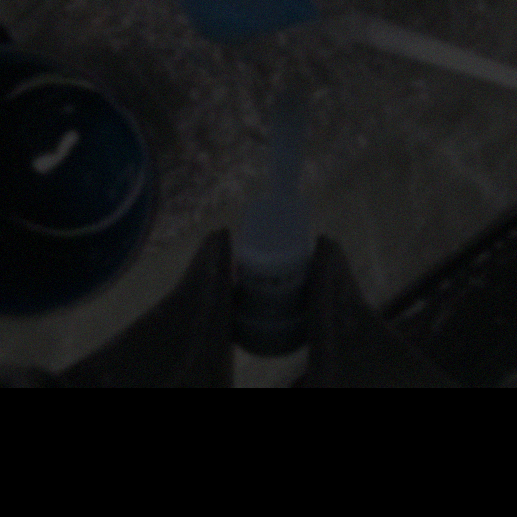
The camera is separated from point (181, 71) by 12.2 in.
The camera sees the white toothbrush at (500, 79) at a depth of 8.2 in.
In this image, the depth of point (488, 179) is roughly 12.9 in.
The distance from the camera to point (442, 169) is 12.8 in.
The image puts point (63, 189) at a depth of 12.0 in.
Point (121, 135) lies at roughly 11.9 in from the camera.
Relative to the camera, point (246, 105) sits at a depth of 12.4 in.
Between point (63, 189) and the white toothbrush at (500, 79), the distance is 7.4 in.
